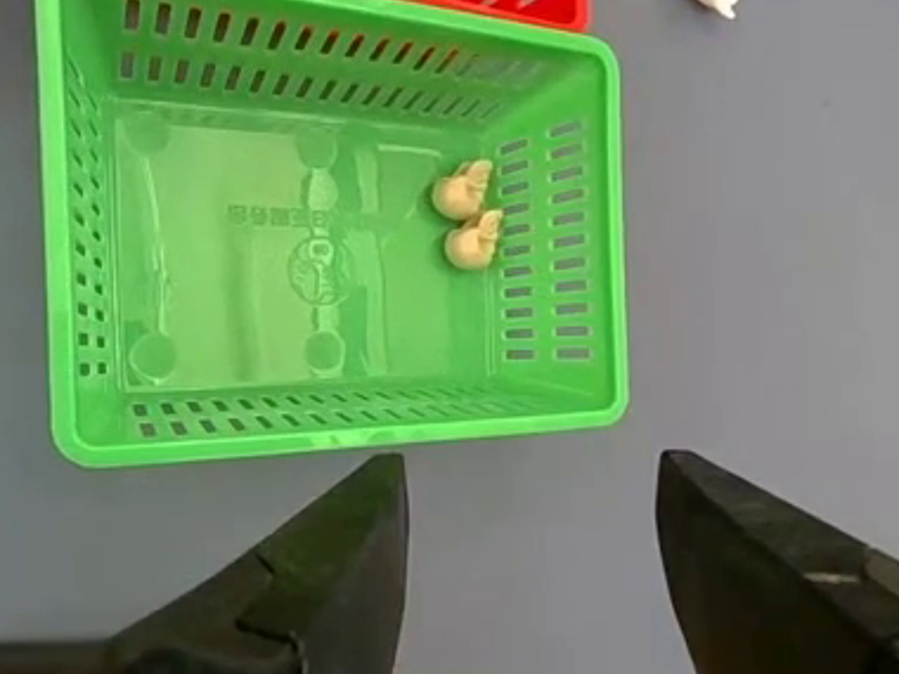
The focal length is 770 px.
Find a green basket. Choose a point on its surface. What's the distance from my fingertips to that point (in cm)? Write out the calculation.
Where the fingertips would meet: pixel (529, 503), depth ≈ 10.9 cm
Green basket: pixel (325, 230), depth ≈ 24.4 cm
Ahead = object depth − fingertip depth = 24.4 − 10.9 = 13.5 cm
Right of the fingertips ≈ -5.2 cm
Down from the fingertips ≈ -6.3 cm
Straight-line distance = √(ahead² + right² + down²) = √(13.5² + (-5.2)² + (-6.3)²) = 15.8 cm
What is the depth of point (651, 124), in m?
0.307
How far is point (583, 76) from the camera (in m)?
0.230
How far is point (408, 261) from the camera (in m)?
0.256
